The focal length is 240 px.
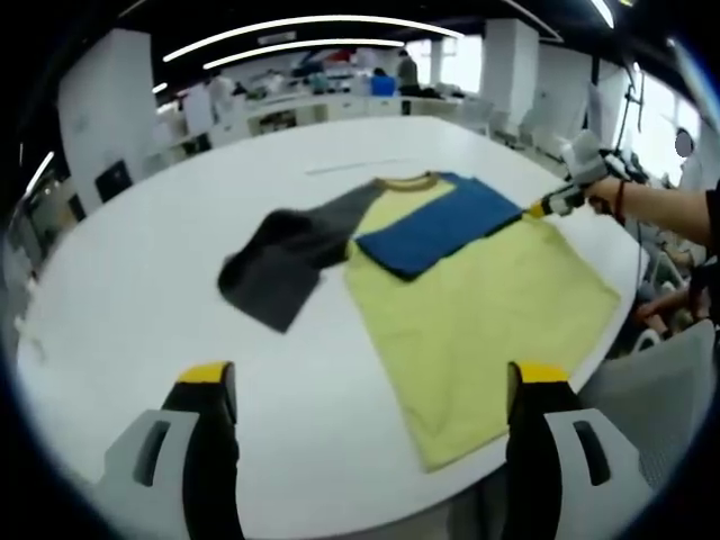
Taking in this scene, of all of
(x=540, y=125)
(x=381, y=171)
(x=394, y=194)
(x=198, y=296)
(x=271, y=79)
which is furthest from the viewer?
(x=271, y=79)

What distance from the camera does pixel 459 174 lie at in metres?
0.49

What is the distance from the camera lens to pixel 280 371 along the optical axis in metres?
0.19

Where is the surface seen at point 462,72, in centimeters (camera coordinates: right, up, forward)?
(205.3, 419.3, 366.7)

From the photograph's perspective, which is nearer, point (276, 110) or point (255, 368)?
point (255, 368)

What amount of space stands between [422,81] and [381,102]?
372.4 cm

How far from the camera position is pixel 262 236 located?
0.29 meters

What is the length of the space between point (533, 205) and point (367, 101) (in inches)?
91.05

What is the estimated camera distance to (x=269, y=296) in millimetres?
253

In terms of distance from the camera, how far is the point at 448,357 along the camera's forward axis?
200mm

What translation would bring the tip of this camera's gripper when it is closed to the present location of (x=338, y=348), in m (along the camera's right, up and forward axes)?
(-0.026, -0.027, 0.087)

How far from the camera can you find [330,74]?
4404 millimetres

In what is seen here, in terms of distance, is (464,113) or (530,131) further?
(530,131)

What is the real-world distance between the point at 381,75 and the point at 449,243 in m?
2.76

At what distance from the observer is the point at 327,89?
4.48 m

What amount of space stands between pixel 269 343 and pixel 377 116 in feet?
8.37

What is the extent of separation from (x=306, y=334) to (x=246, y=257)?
13.0 cm

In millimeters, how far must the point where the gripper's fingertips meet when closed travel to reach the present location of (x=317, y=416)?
93

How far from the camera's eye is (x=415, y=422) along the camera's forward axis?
0.524 ft

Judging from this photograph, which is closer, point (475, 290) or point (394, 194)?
point (475, 290)

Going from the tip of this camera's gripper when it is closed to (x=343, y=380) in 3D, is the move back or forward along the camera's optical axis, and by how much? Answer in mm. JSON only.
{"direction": "forward", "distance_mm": 64}

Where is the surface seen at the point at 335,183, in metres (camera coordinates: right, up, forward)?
(-0.065, 0.159, 0.451)

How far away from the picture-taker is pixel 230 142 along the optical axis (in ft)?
5.75

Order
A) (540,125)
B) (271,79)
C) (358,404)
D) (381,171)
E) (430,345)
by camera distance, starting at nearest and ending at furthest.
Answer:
(358,404) → (430,345) → (381,171) → (540,125) → (271,79)

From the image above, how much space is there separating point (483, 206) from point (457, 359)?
28.8cm

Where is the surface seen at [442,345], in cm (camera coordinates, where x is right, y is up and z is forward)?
(6.9, -7.6, 20.8)

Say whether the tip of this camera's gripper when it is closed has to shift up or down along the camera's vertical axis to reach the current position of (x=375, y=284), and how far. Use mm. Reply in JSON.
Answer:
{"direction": "up", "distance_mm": 29}
